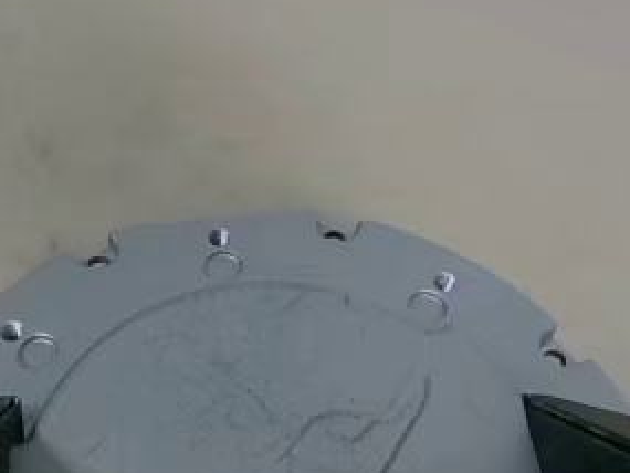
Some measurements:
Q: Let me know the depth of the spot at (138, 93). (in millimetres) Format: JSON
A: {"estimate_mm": 185}
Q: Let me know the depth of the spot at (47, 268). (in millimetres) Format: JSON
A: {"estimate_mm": 108}
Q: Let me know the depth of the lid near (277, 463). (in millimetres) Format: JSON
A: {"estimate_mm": 90}
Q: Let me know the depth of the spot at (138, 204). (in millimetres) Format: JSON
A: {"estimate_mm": 168}
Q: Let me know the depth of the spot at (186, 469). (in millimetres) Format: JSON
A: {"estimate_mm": 89}
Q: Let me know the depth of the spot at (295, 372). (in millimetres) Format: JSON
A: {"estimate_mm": 98}
